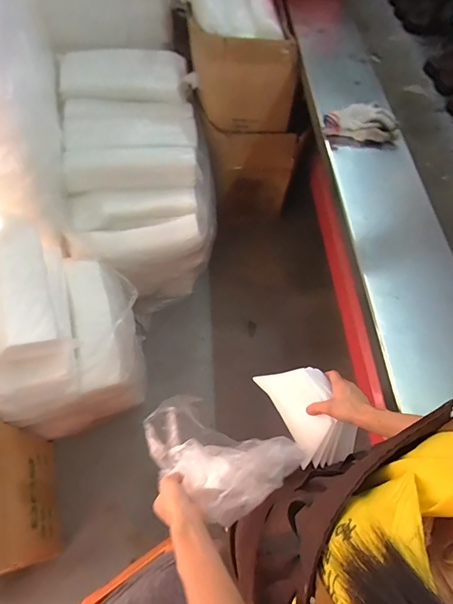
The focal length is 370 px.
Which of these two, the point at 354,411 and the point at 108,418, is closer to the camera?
the point at 354,411

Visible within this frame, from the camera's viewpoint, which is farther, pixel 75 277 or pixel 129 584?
pixel 75 277

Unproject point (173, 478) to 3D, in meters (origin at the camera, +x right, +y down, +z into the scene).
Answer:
(-0.080, 0.269, 0.569)

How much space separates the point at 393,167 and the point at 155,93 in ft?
2.901

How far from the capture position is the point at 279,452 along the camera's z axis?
1.678ft

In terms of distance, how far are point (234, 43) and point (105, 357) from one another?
3.415 ft

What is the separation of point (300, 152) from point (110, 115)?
0.706m

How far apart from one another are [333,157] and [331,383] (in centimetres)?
64.2

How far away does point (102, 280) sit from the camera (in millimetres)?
1184

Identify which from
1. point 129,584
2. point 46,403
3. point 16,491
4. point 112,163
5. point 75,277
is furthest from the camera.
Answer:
point 112,163

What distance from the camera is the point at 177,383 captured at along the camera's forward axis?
55.20 inches

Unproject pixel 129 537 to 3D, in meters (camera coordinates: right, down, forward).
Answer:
(-0.313, 0.757, 1.199)

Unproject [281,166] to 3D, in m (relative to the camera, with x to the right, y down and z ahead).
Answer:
(0.209, -0.513, 1.412)

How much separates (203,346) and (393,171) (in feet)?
2.901

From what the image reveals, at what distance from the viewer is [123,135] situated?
1.301 m

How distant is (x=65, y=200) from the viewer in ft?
4.147

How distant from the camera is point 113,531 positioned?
1197mm

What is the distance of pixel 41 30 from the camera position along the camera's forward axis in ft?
4.130

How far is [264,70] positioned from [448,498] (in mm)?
1277

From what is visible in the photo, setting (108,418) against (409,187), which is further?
(108,418)

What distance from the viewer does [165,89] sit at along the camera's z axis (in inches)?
53.11

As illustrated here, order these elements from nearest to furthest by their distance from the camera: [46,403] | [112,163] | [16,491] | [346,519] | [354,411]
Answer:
[346,519] → [354,411] → [16,491] → [46,403] → [112,163]

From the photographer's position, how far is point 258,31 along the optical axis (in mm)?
1332
